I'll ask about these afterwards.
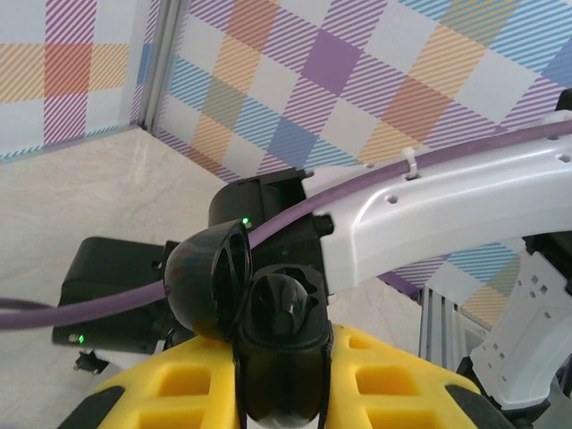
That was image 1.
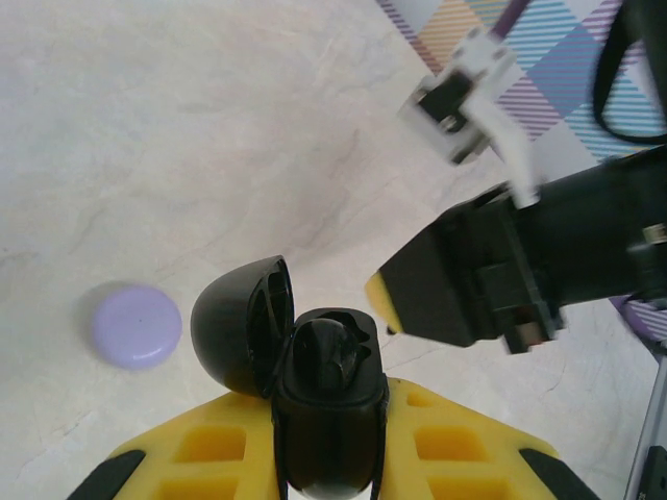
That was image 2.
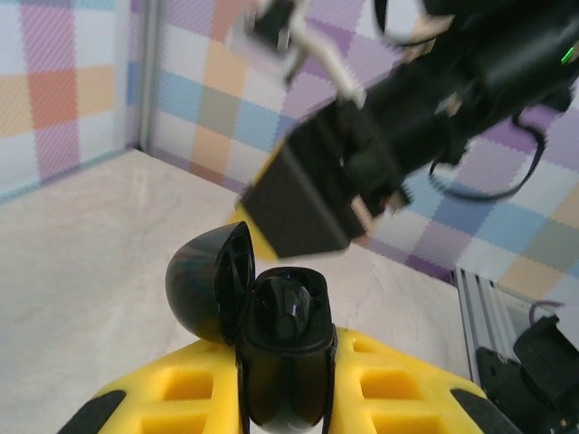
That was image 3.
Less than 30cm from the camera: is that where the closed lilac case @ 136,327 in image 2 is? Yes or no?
Yes
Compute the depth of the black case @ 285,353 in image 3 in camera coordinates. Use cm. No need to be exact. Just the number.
7
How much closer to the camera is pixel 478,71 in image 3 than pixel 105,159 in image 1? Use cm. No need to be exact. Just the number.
47
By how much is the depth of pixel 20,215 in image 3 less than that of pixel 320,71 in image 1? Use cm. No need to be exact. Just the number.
16
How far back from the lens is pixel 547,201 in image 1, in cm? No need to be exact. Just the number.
19
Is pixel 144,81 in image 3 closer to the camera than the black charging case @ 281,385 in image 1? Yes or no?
No
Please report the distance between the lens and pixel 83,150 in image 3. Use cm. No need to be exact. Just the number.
67
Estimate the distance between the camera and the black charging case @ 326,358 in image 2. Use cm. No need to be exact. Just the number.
7
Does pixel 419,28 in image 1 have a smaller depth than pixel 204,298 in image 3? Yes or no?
No
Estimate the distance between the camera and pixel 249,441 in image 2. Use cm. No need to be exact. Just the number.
6
